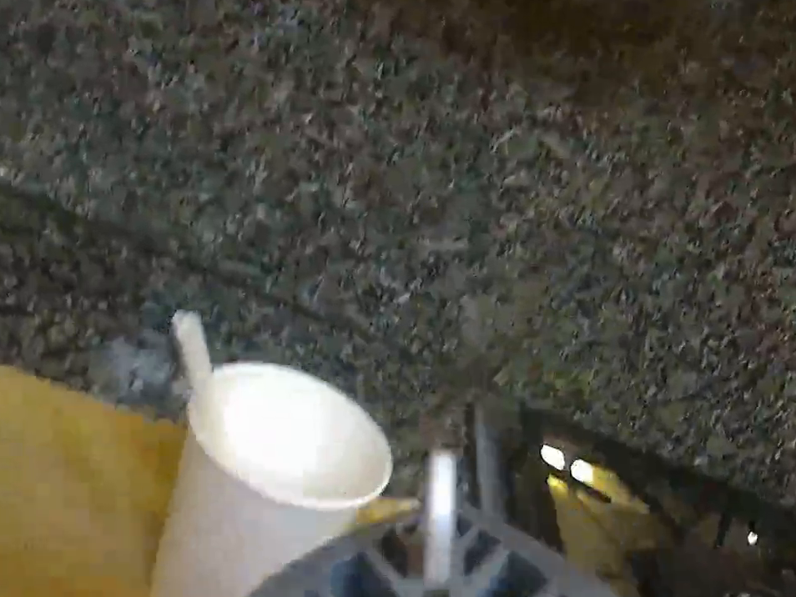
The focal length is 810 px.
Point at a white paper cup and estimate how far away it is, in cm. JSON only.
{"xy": [264, 510], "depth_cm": 29.4}
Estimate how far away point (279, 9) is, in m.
0.569
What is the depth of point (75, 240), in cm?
60.1
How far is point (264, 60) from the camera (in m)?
0.585
